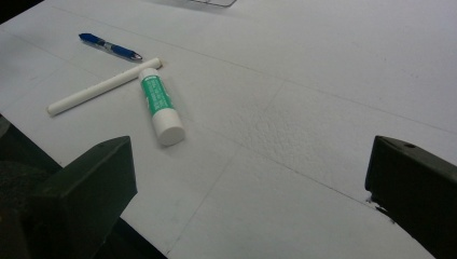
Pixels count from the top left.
how wide is the glue stick at pixel (167,124), more than 1 cm?
[A] No [B] Yes
Answer: B
Looking at this photo, what's the depth of the glue stick at pixel (167,124)?
[A] 21.3 cm [B] 12.7 cm
Answer: A
